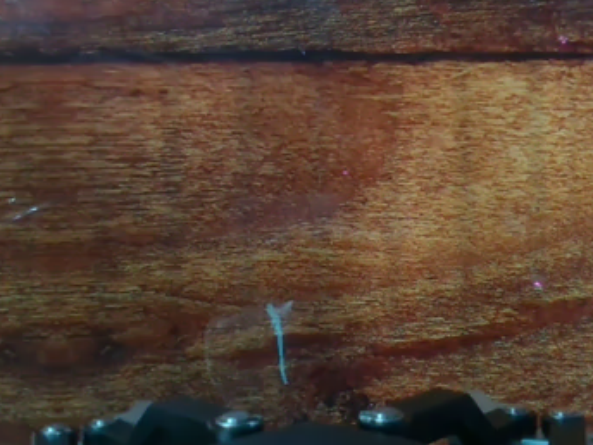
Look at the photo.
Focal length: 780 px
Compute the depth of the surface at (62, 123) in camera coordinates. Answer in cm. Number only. 41.7
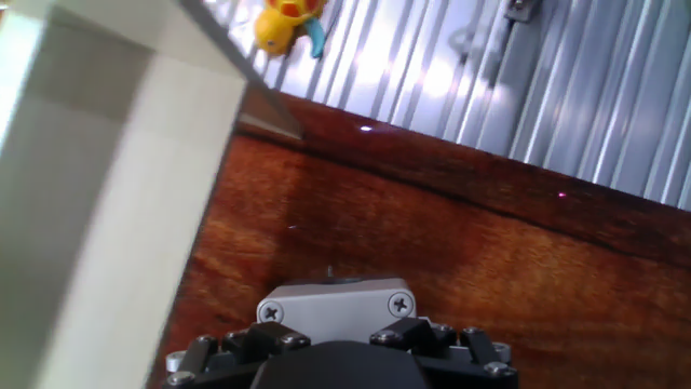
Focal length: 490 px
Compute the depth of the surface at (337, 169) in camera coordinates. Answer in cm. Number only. 55.6
